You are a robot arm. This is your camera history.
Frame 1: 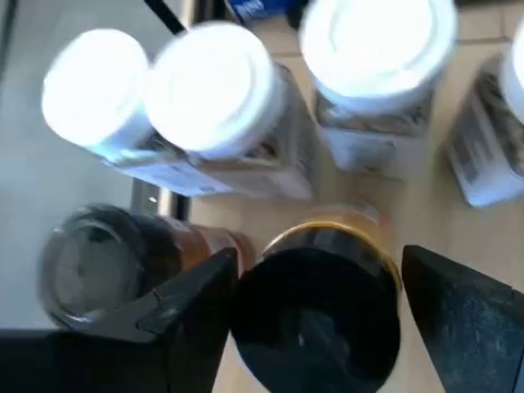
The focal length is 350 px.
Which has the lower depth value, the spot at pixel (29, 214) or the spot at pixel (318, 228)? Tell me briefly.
The spot at pixel (318, 228) is in front.
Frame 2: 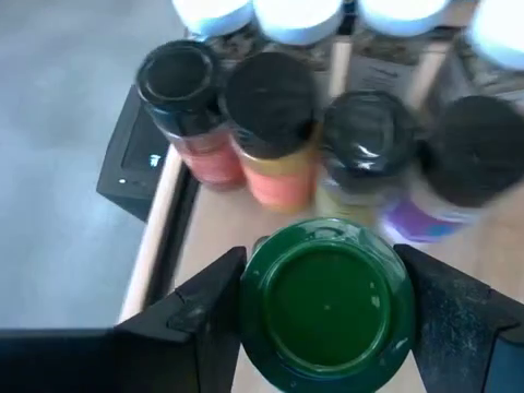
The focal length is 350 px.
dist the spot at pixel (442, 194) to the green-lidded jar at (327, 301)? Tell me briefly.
Just about 10.1 centimetres.
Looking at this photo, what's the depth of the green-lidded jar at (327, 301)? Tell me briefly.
Roughly 8.0 centimetres from the viewpoint.
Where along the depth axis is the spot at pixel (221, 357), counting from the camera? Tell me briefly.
Somewhere near 6.5 centimetres.
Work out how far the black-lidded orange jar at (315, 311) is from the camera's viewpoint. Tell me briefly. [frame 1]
Its depth is about 7.6 centimetres.
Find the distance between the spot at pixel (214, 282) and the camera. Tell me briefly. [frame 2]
7.8 centimetres from the camera.
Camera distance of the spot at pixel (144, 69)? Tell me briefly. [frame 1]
Around 12.1 centimetres.
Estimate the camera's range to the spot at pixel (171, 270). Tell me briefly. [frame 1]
Roughly 13.0 centimetres.
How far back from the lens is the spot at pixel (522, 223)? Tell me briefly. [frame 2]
27.4 centimetres or so.
